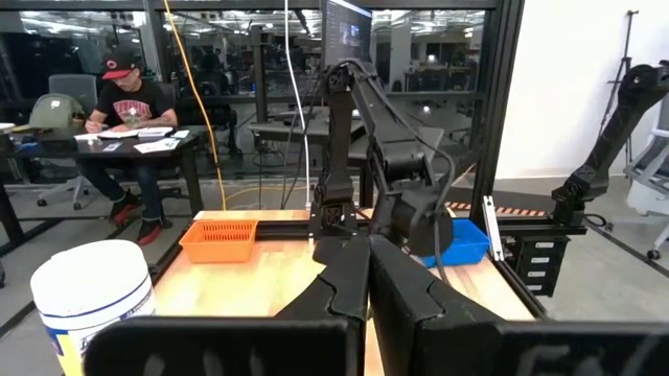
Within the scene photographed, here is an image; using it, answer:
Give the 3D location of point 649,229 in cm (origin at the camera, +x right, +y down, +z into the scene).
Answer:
(229.9, 27.8, 246.5)

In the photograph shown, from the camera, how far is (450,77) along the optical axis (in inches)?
132.64

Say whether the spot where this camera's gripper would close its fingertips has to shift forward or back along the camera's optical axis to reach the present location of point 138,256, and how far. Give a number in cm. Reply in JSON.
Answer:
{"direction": "forward", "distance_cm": 30.8}

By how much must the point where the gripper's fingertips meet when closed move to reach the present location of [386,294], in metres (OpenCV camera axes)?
(0.001, 0.005, -0.031)

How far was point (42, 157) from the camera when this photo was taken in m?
1.848

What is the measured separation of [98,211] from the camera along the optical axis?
115.64 inches

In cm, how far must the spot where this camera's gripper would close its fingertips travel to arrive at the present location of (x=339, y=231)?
70.2

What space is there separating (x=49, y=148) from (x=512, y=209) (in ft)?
7.770

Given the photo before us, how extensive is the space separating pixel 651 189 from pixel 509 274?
8.343 ft

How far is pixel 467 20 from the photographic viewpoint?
3185 mm

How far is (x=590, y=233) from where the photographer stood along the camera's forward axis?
8.058 feet

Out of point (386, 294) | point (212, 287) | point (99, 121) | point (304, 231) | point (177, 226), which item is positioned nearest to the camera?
point (386, 294)

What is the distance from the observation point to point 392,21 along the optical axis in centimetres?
319.1

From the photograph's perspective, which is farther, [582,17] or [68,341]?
[582,17]

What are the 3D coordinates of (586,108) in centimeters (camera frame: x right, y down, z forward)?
(229.5, -76.8, 307.9)

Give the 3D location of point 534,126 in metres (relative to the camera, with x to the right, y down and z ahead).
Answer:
(1.854, -0.608, 3.158)

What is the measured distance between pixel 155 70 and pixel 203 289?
3044 mm

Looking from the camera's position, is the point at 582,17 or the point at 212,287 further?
the point at 582,17

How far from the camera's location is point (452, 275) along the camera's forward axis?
69.9 cm

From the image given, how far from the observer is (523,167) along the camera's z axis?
3301mm

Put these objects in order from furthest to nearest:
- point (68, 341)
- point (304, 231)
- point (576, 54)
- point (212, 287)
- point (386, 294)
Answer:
point (576, 54)
point (304, 231)
point (212, 287)
point (68, 341)
point (386, 294)

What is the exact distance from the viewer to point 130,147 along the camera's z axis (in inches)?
73.13

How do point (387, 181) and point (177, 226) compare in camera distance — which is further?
point (177, 226)

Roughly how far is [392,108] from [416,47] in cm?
311.4

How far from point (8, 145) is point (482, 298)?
265.8cm

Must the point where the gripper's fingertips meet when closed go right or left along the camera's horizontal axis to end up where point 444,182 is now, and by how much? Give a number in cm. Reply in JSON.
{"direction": "right", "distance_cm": 12.7}

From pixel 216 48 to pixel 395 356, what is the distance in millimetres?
3572
